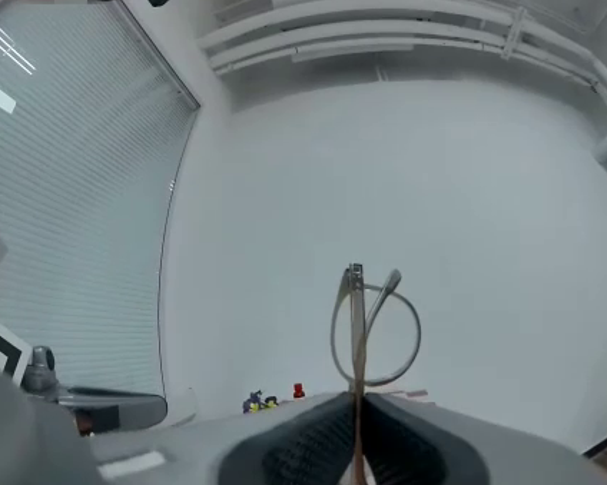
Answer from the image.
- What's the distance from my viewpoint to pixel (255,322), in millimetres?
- 985 millimetres
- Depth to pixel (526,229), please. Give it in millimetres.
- 713 millimetres
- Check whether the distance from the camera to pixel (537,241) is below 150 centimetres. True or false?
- true
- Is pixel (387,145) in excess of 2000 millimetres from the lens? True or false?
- false
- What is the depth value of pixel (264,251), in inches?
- 43.0 inches
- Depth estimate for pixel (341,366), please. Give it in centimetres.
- 79.2 centimetres
